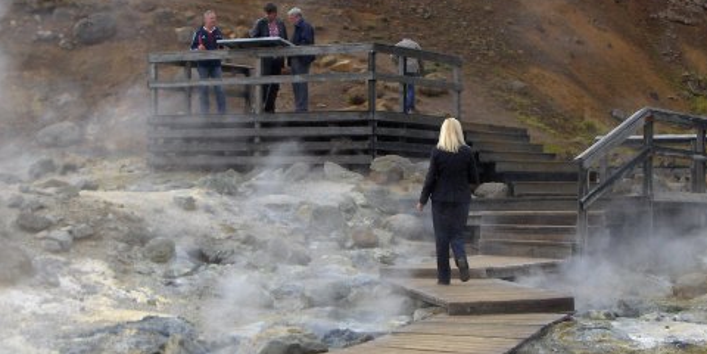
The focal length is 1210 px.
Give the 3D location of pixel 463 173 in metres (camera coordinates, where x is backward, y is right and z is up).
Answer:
(-8.86, 0.80, 0.03)

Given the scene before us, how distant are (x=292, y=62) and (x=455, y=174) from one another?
5865 mm

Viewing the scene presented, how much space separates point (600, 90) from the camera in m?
24.9

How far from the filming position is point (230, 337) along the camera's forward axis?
7.77m

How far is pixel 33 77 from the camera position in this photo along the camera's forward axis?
20.4 meters

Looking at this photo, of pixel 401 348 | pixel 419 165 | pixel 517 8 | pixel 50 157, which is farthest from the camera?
pixel 517 8

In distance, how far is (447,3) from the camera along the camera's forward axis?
26437 mm

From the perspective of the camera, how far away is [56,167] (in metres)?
14.7

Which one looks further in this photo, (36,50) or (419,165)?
(36,50)

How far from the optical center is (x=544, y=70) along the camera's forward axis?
2470 centimetres

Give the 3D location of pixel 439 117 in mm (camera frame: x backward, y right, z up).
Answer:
(-14782, 1050, 726)

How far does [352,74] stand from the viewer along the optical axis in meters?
13.6

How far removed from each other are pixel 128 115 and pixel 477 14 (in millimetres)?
10091

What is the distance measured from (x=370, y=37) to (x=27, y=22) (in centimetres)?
653

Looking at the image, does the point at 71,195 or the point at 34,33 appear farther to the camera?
the point at 34,33

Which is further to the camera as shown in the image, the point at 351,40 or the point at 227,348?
the point at 351,40

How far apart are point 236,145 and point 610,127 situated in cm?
1090

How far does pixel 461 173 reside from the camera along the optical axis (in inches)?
348

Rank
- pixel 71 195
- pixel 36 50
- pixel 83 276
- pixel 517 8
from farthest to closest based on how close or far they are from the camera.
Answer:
pixel 517 8 → pixel 36 50 → pixel 71 195 → pixel 83 276

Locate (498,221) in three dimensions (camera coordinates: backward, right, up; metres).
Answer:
(-11.43, 1.37, -0.42)

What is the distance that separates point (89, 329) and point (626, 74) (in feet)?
66.1

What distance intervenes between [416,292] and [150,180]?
241 inches

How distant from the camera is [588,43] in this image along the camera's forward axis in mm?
26324
